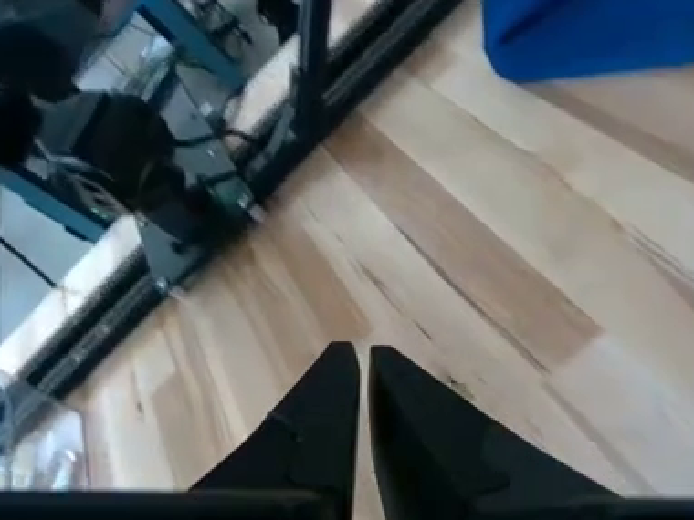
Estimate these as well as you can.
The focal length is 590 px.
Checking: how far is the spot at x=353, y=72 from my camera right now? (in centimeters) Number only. 53.2
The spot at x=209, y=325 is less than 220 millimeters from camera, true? No.
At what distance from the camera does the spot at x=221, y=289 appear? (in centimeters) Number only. 52.4
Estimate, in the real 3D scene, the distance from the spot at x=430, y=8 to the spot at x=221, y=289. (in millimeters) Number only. 302
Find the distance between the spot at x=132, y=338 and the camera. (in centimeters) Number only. 56.7
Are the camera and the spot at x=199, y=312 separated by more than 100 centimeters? No.
